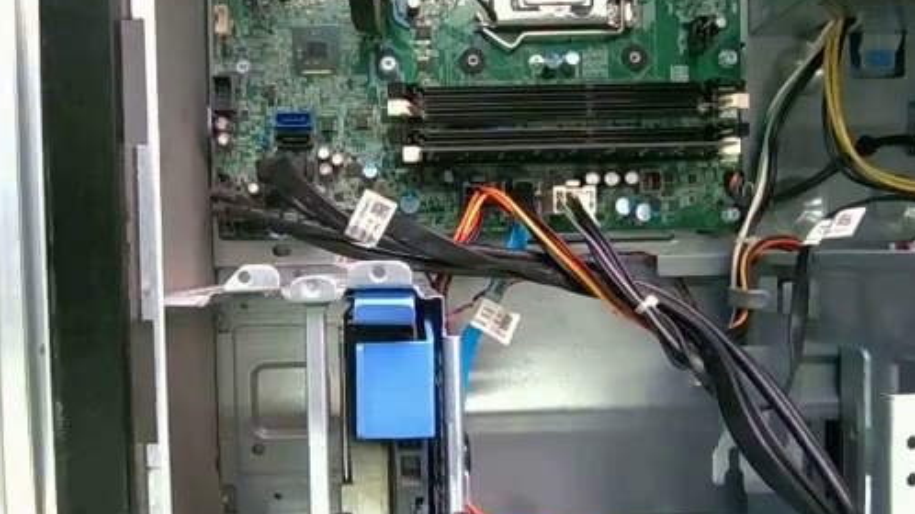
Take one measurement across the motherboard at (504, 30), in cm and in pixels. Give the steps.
Real size ≈ 24.2 cm
Edges: (214, 30), (739, 30)
Apparent size = 739 − 214 = 525 px
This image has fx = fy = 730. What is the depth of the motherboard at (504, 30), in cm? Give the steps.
Depth = focal length × real size ÷ apparent size = 730 × 24.2 ÷ 525 = 33.6 cm
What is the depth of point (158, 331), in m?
0.185
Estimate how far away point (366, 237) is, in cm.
27.0
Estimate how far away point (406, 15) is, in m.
0.333
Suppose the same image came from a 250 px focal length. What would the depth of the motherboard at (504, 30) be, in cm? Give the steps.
Depth = focal length × real size ÷ apparent size = 250 × 24.2 ÷ 525 = 11.5 cm
